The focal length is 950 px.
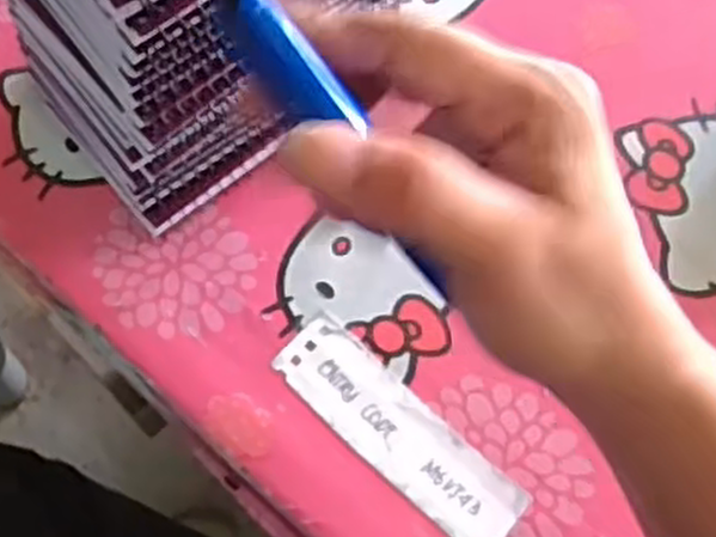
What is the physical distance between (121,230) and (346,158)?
0.203m

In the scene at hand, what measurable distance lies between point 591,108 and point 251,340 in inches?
7.44

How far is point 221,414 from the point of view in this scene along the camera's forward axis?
1.197ft

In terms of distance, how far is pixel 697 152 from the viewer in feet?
1.397

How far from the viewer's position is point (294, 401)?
14.55 inches

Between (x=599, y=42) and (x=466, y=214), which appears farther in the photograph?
(x=599, y=42)

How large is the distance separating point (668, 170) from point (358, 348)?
155mm

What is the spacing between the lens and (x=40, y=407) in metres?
1.178

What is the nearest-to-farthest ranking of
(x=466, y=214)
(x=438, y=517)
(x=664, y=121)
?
(x=466, y=214)
(x=438, y=517)
(x=664, y=121)

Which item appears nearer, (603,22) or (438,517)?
(438,517)

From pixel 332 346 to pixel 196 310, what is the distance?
0.186 feet

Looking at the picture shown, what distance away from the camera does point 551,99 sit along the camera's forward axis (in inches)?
8.82

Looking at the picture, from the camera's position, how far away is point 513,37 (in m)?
0.437

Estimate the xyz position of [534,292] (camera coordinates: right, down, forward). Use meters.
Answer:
(0.039, 0.005, 0.221)

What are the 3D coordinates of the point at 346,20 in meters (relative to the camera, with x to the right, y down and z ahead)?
(-0.003, -0.059, 0.226)

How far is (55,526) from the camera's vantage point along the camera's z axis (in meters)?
0.574

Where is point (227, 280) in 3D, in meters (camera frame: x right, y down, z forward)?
(-0.054, 0.005, 0.385)

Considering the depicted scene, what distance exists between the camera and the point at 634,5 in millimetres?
446

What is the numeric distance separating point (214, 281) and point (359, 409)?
0.078 m

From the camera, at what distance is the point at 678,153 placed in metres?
0.424

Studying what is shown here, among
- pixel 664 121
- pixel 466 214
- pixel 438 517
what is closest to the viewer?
pixel 466 214

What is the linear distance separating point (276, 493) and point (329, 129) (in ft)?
0.627
